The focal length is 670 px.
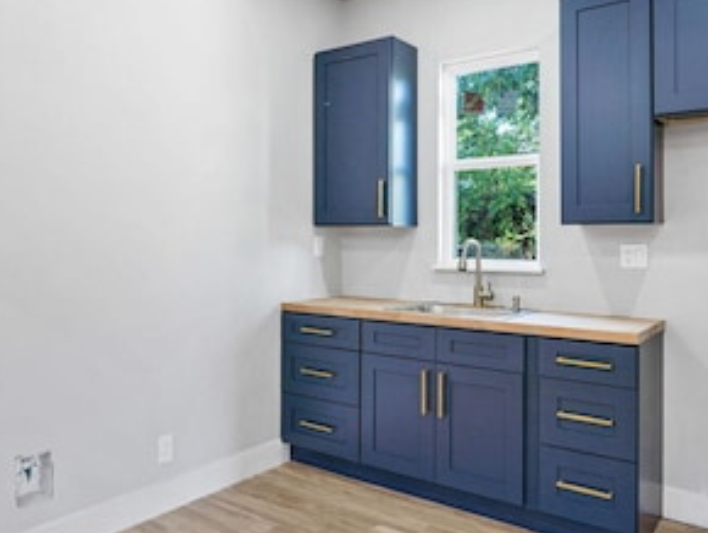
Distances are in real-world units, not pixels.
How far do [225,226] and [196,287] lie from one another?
1.27ft

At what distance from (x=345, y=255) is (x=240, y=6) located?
1.70 m

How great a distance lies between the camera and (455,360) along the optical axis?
10.9 ft

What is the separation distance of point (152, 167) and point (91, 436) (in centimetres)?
126

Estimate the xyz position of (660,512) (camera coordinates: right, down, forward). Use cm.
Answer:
(140, 114, 337)

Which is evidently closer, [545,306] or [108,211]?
[108,211]

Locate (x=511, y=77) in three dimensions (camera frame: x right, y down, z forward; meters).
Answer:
(0.85, -1.07, 3.83)

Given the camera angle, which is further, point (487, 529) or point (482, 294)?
point (482, 294)

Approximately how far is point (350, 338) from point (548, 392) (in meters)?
1.05

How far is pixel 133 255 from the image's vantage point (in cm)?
301

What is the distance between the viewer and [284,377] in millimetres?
3921

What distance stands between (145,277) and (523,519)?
2.07m

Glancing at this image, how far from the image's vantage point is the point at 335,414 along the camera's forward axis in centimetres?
372

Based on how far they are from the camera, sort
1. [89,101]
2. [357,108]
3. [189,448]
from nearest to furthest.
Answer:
[89,101] < [189,448] < [357,108]

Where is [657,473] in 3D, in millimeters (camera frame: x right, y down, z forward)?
(1371, 943, 3321)

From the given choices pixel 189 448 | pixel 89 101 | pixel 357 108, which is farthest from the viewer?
pixel 357 108

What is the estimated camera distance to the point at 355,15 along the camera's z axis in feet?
14.2

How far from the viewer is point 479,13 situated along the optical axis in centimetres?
384

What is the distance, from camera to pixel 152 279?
312 cm

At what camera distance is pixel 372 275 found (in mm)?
4293

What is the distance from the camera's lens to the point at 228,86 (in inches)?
139

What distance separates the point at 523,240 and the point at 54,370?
97.8 inches
